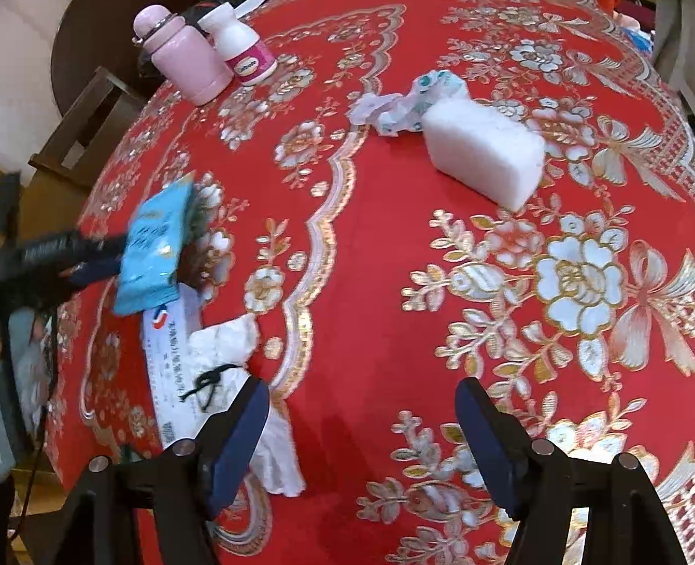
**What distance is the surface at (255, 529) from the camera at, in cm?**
13.2 cm

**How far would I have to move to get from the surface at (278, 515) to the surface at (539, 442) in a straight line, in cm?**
13.4 cm

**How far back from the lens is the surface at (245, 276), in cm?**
19.5 cm

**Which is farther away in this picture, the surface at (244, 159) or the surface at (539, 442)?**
the surface at (244, 159)

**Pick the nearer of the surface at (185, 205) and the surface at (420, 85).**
the surface at (420, 85)

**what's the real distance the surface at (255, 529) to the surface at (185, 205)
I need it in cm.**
21.7 cm

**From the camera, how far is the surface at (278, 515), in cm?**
13.2 cm

